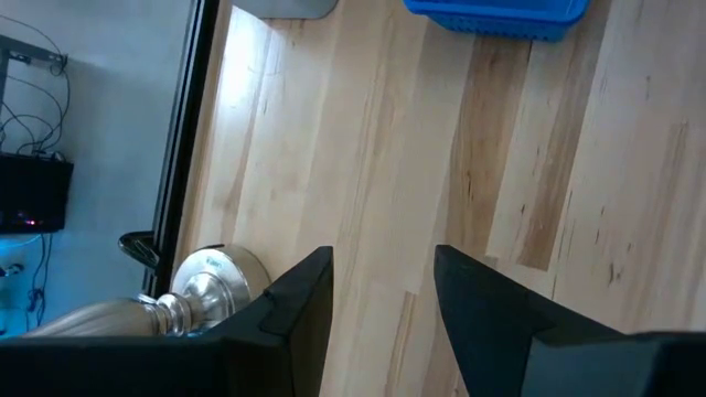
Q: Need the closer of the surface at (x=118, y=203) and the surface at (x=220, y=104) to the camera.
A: The closer one is the surface at (x=220, y=104).
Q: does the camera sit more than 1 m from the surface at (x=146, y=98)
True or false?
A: true
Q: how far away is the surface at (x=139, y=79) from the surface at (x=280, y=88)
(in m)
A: ~2.17 m
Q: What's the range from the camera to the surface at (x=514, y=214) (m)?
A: It's roughly 0.26 m from the lens.
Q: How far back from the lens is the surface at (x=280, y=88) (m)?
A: 0.38 m or so.
